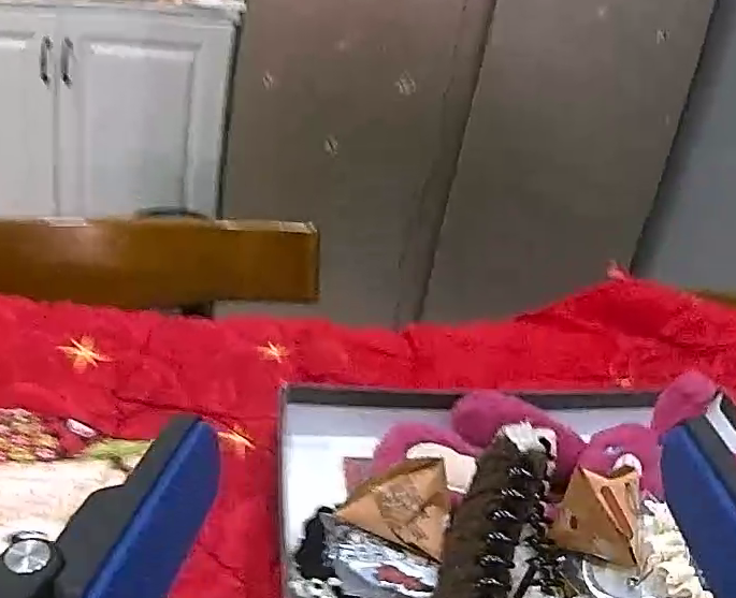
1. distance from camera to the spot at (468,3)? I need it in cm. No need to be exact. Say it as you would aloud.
one hundred eight centimetres
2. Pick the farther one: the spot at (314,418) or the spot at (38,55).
the spot at (38,55)
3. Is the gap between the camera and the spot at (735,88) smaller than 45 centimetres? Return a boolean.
false
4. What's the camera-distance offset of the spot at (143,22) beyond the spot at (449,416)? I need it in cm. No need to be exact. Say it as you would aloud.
one hundred two centimetres
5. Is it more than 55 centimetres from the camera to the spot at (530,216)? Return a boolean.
true
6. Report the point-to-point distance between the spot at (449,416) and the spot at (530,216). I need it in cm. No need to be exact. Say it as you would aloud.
one hundred centimetres
